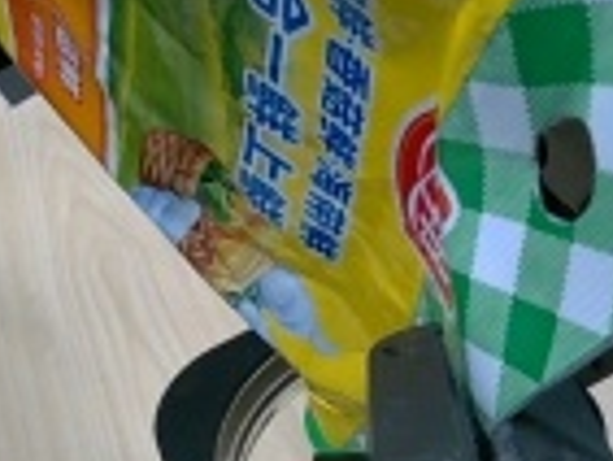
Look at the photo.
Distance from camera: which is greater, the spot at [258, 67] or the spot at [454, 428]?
the spot at [258, 67]

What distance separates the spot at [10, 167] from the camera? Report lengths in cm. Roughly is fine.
47 cm

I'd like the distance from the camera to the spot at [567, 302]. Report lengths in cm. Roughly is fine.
8 cm

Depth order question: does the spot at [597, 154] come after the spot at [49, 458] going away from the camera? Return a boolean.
false

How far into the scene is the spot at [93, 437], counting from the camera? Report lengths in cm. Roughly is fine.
31 cm

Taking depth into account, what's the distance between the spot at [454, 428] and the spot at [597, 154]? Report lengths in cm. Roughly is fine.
3 cm

